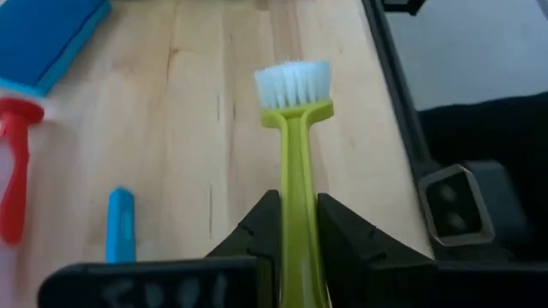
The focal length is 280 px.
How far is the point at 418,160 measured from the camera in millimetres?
211

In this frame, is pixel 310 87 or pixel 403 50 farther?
pixel 403 50

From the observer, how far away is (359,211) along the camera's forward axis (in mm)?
194

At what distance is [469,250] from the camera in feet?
0.54

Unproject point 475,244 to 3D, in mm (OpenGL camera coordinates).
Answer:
(118, -53, -159)

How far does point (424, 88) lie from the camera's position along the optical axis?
0.25 meters

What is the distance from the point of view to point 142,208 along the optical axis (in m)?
0.18

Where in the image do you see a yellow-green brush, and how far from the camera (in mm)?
(294, 128), 115 mm

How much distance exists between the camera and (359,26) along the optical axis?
264 mm

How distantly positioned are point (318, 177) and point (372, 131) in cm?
6.0

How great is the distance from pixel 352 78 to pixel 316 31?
58 mm

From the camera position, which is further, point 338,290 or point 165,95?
point 165,95

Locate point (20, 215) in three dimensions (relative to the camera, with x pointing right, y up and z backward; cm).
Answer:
(-15.1, -3.7, -16.4)

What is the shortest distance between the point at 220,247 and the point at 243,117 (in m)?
0.16

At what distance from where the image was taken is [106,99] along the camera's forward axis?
209mm

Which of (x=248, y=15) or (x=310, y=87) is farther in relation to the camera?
(x=248, y=15)

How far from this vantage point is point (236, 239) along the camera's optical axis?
6.7cm

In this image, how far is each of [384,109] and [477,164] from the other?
0.280ft
